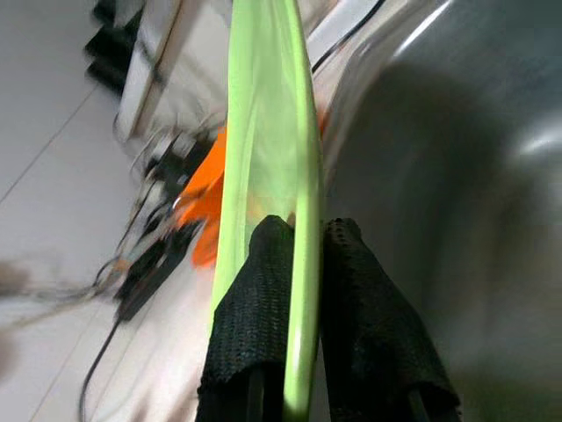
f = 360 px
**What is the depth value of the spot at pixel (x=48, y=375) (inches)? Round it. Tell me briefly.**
The spot at pixel (x=48, y=375) has a depth from the camera of 27 inches.

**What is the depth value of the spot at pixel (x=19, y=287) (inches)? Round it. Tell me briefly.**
The spot at pixel (x=19, y=287) has a depth from the camera of 27 inches.

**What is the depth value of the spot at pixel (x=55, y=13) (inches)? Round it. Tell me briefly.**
The spot at pixel (x=55, y=13) has a depth from the camera of 34 inches.

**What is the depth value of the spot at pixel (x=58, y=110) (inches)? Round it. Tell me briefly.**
The spot at pixel (x=58, y=110) has a depth from the camera of 32 inches.

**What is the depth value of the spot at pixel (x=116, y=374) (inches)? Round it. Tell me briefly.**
The spot at pixel (x=116, y=374) has a depth from the camera of 21 inches.

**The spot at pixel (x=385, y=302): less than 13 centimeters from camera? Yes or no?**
Yes

